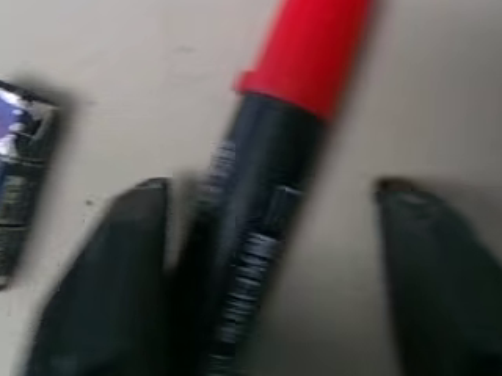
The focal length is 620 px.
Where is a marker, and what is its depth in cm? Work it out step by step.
Pixel: (251, 190)
Edges: (211, 166), (299, 199)
Span in the image = √((299 − 211)² + (199 − 166)²) = 94 px
True span ≈ 1.9 cm
Depth = focal length × true span / span in the image = 620 × 1.9 / 94 = 12.5 cm
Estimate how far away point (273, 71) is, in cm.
12.3
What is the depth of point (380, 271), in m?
0.125
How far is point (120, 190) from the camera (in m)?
0.130
